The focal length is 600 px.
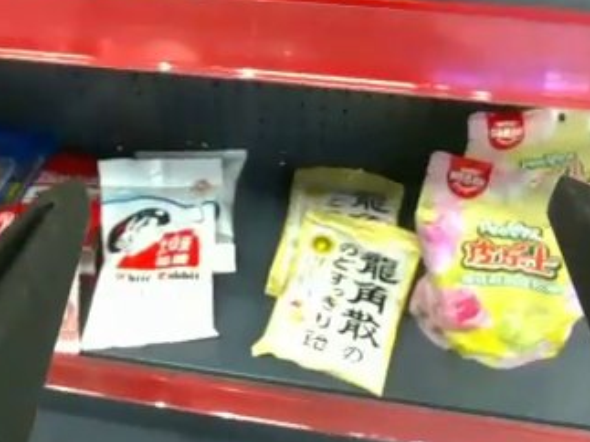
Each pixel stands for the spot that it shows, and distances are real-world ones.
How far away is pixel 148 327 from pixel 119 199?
0.154 metres

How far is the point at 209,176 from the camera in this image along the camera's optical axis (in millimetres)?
690

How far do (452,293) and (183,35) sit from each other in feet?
1.258

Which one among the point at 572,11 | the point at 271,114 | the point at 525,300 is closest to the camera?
the point at 572,11

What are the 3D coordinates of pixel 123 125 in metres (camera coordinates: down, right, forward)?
(-0.123, -0.221, 0.766)

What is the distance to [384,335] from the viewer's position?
60.8cm

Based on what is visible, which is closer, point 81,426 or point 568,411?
point 568,411

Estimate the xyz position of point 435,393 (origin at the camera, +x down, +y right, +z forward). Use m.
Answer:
(0.168, 0.137, 0.590)

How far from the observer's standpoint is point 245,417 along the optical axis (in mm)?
615

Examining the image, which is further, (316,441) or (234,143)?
(316,441)

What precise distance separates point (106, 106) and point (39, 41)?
1.574ft

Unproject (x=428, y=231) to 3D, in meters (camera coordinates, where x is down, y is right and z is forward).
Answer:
(0.009, 0.120, 0.547)

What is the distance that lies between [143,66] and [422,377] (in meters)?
0.437

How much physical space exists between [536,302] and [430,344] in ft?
0.396

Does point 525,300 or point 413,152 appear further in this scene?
point 413,152

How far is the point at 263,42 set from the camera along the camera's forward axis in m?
0.269

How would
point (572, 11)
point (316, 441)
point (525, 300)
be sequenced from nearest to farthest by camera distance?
point (572, 11) < point (525, 300) < point (316, 441)

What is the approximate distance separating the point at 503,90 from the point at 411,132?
0.452 meters

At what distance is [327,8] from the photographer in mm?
259

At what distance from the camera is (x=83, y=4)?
27.2 centimetres

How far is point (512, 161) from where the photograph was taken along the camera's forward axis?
543 millimetres

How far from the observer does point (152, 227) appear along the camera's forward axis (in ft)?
2.148

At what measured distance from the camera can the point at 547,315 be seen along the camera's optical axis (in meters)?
0.552
